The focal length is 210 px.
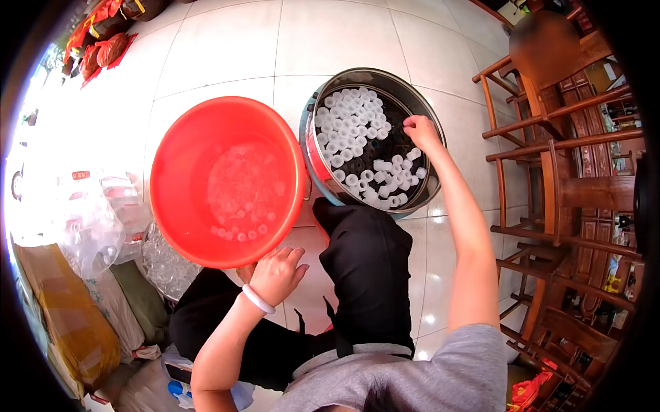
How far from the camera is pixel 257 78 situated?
687 mm

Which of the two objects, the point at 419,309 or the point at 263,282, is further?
the point at 419,309

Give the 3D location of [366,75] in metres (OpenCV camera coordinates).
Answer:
(0.096, -0.332, 0.455)

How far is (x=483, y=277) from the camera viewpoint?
0.22m

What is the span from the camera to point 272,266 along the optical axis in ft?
0.99

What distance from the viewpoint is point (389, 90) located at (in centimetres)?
44.9

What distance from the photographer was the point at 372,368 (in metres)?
0.20

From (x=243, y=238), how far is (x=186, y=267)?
25.9 centimetres

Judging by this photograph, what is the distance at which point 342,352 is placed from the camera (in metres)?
0.32

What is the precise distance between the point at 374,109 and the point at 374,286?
1.259 feet

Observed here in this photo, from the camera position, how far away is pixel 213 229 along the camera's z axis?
52.4 centimetres

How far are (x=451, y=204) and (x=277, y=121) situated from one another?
0.36 meters

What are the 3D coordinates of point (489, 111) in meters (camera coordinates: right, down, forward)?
(0.790, -0.465, 0.733)

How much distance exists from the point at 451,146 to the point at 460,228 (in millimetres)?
645

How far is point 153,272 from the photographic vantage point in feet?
1.68

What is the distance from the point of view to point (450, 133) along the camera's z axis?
780mm

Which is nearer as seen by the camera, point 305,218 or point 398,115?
point 398,115

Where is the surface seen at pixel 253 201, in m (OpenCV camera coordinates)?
(-0.219, -0.013, 0.593)

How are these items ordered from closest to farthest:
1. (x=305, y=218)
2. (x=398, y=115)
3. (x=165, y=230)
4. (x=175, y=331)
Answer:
(x=175, y=331), (x=165, y=230), (x=398, y=115), (x=305, y=218)

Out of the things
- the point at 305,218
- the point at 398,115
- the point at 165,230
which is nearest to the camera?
the point at 165,230

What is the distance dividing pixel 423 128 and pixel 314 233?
519mm

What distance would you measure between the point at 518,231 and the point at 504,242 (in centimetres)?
23.7
